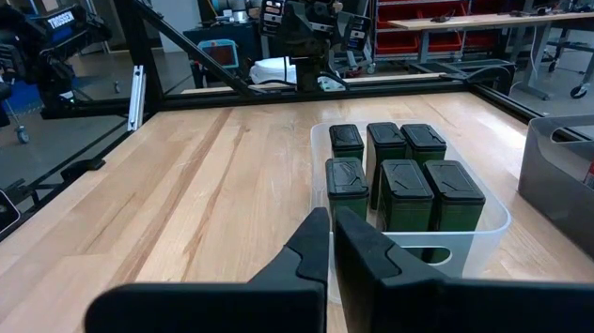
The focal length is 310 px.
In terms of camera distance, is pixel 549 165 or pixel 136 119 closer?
pixel 549 165

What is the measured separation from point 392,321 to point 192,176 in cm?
41.7

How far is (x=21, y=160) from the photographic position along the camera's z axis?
251.0cm

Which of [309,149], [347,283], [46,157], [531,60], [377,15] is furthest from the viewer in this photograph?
[377,15]

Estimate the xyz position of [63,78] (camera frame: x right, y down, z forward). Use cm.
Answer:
(-51.6, -19.5, 66.6)

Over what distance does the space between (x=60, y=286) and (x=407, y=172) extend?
0.324 meters

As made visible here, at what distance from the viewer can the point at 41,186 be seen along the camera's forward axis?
2187mm

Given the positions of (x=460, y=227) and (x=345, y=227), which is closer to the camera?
(x=345, y=227)

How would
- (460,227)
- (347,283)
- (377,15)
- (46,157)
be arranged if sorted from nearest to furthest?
1. (347,283)
2. (460,227)
3. (46,157)
4. (377,15)

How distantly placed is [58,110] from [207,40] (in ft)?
6.884

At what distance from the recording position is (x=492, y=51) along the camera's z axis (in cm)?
434.7

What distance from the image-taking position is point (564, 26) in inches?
127.96

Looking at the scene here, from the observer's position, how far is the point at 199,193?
39.6cm

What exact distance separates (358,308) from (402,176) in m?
0.183

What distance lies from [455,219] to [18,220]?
465 mm

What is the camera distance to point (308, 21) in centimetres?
50.0

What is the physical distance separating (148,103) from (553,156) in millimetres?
743

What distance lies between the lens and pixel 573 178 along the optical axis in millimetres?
265

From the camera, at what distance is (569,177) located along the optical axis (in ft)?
0.891

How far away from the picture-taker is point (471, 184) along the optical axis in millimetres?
224

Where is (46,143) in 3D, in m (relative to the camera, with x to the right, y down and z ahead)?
(-2.351, -0.212, 2.826)

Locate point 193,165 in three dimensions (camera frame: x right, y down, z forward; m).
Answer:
(-0.159, -0.001, 0.466)

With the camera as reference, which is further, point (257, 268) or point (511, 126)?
point (511, 126)
